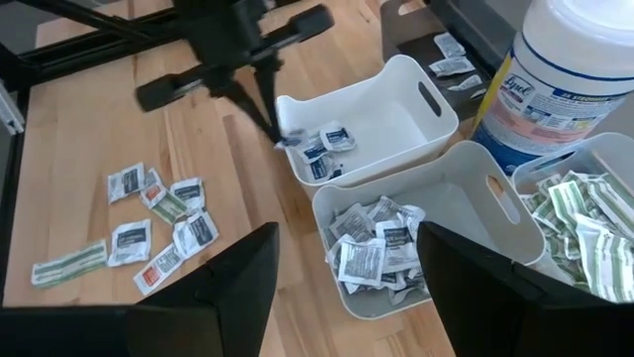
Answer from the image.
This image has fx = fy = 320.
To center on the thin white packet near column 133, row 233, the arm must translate left.
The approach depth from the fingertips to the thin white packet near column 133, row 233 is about 11 in.
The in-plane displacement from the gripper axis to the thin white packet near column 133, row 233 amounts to 10 in to the left and 6 in down.
